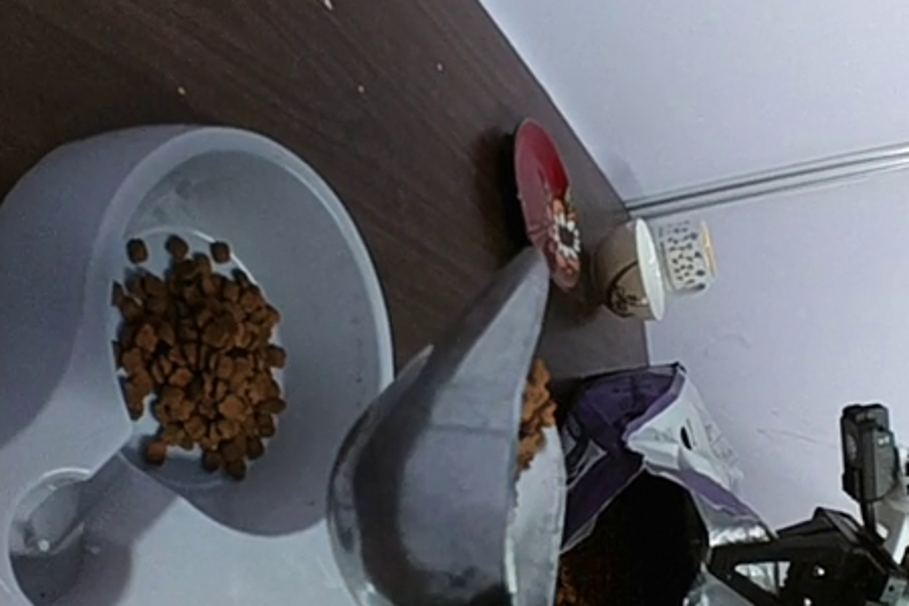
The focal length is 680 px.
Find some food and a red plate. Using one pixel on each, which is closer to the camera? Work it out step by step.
Food: at (198, 354), depth: about 20.7 cm
Red plate: at (540, 170), depth: about 63.1 cm
Depths: 20.7 < 63.1
Closer to the camera: food
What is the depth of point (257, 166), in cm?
21.6
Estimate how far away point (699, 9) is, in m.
0.674
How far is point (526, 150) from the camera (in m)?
0.598
